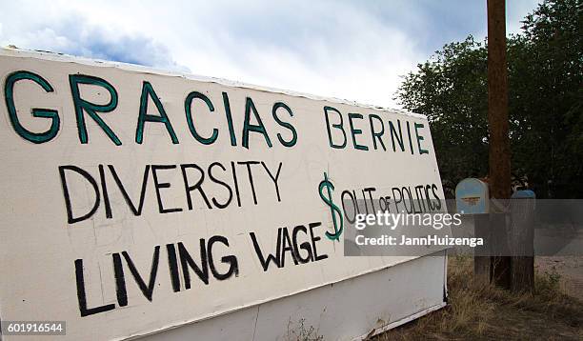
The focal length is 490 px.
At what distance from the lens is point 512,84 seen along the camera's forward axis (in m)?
18.5

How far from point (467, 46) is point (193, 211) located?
2493cm

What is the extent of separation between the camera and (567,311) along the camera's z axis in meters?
7.10

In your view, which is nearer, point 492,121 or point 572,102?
point 492,121

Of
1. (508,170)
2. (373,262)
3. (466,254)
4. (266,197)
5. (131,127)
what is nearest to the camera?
(131,127)

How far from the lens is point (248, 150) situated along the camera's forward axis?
3959 mm

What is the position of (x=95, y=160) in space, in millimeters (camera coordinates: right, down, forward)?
(-1185, -61, 2992)

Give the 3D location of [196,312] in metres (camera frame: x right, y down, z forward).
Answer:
(-0.63, 0.94, 3.27)

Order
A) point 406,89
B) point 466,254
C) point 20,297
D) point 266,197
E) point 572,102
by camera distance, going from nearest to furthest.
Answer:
point 20,297
point 266,197
point 466,254
point 572,102
point 406,89

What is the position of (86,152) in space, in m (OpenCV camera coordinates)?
(-1.23, -0.11, 2.96)

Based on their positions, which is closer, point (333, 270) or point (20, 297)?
point (20, 297)

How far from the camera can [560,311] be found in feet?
23.2

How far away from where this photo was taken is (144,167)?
3.22m

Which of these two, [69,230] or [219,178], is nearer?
[69,230]

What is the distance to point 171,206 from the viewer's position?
130 inches

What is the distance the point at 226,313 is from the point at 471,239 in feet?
20.4

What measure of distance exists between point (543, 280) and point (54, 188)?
7.81 meters

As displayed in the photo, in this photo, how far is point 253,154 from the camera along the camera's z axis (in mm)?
3990

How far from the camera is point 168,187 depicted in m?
3.31

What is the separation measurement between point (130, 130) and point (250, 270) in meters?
1.33

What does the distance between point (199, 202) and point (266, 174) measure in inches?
29.5

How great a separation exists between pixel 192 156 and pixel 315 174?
1.38 metres

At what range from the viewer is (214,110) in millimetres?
3799
